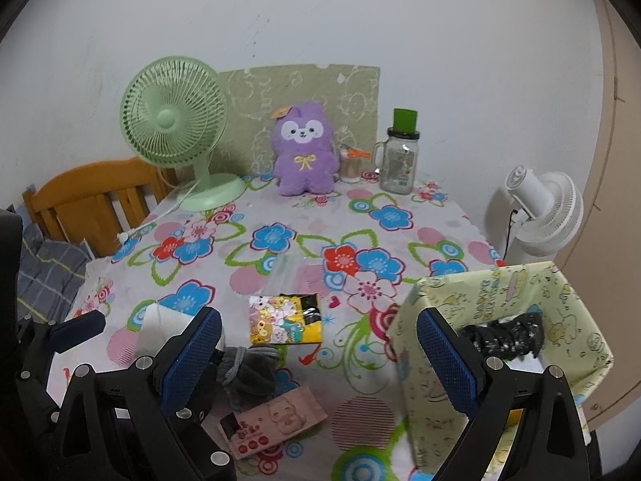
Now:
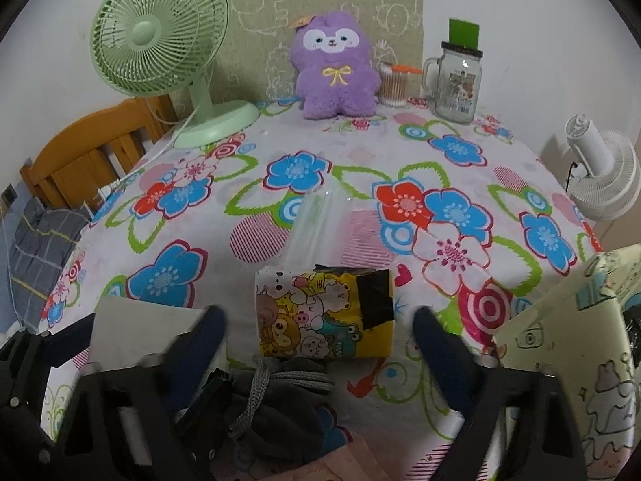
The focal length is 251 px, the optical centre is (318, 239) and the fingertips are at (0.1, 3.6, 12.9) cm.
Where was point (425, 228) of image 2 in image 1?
[353, 275]
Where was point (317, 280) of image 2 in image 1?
[280, 300]
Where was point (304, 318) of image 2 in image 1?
[274, 319]
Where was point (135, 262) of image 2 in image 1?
[160, 291]
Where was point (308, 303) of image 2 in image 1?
[276, 312]
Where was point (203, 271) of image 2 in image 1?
[213, 299]
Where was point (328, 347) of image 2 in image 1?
[287, 335]
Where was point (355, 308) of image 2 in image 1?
[300, 314]
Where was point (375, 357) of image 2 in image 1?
[314, 342]
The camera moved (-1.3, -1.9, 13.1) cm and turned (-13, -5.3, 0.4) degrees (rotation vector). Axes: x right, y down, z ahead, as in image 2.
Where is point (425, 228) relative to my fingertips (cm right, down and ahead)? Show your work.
Same point in image 1: (353, 275)
Lens distortion: too large to triangulate
Depth by eye ≈ 20.1 cm
Right of the camera ≈ 9.1 cm
Down from the camera ≈ -1.0 cm
Offset = (right, down, depth) - fingertips = (9.1, -1.0, 20.1) - (0.1, 3.6, 12.9) = (9.0, -4.6, 7.2) cm
Between the fingers? no
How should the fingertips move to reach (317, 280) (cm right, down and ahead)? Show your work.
Same point in image 1: (280, 300)
Lens distortion: small
Corrected for the turn = (280, 300) rotated by (13, 5.3, -0.4) degrees = (305, 242)
Parallax in y = 242 - 280 = -38 px
Pixels from centre = 242 - 239 = 3 px
Depth = (focal length * move down - pixels from centre * move ahead) / parallax = (251 * (-1.9) - 3 * 13.1) / (-38) = (-476.9 - 39.3) / (-38) = -516.2 / (-38) = 13.6 cm
Right of the camera = (x - centre x) * depth / focal length = (317 - 318) * 13.6 / 251 = -0.1 cm
Down from the camera = (y - centre y) * depth / focal length = (280 - 239) * 13.6 / 251 = 2.2 cm
Offset = (right, down, depth) - fingertips = (-0.1, 2.2, 13.6) - (0.1, 3.6, 12.9) = (-0.2, -1.4, 0.7) cm
Between the fingers? maybe
